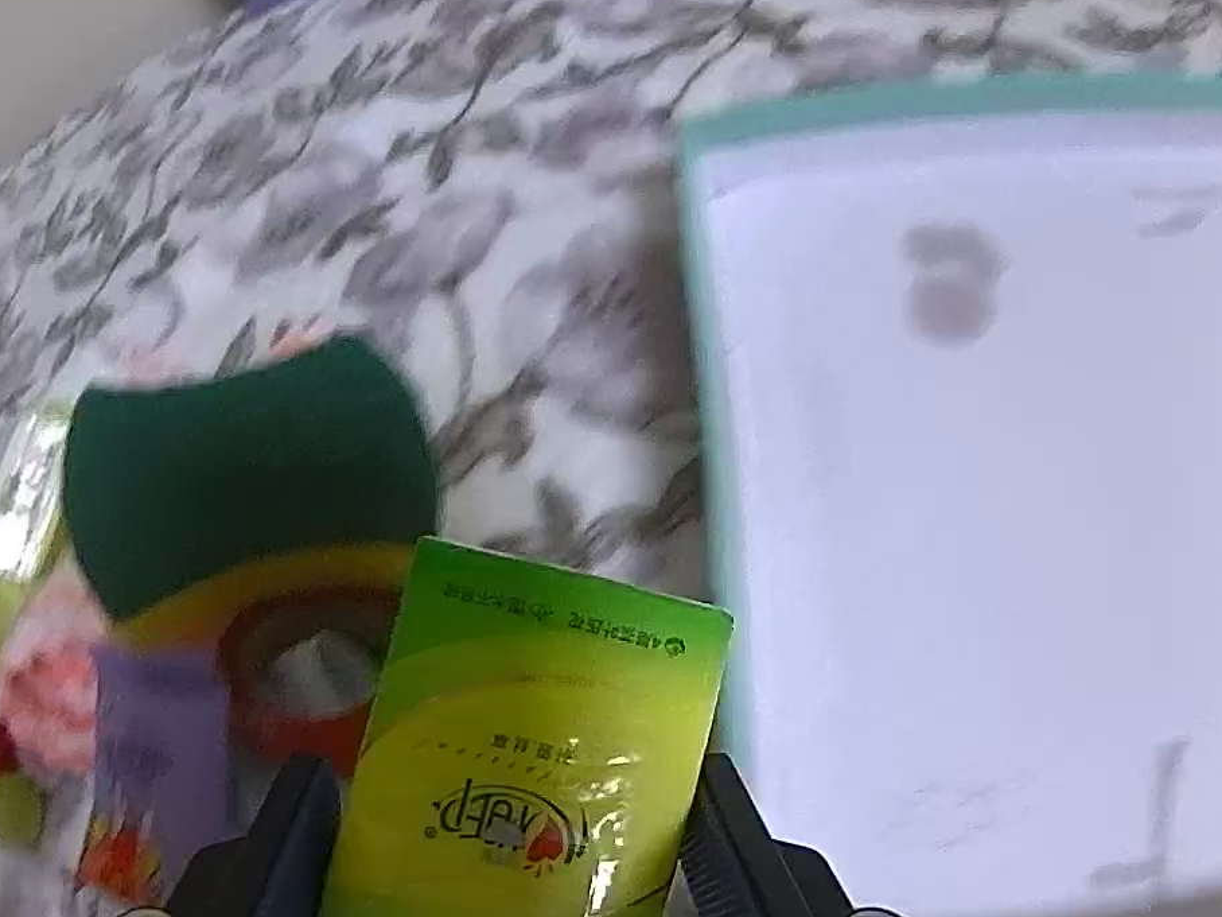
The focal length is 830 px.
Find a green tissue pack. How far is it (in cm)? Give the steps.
Pixel: (525, 791)
Opposite edges: (359, 750), (683, 835)
Size in the image = sqrt((683 - 359)^2 + (835 - 750)^2) = 335 px
True size: about 4.3 cm
Depth = focal length * true size / size in the image = 830 * 4.3 / 335 = 10.7 cm
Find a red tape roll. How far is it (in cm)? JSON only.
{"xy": [303, 669], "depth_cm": 20.1}
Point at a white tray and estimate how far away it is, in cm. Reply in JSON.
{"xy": [1104, 467], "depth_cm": 16.1}
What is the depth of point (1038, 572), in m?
0.160
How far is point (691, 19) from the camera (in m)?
0.275
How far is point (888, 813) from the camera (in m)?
0.157
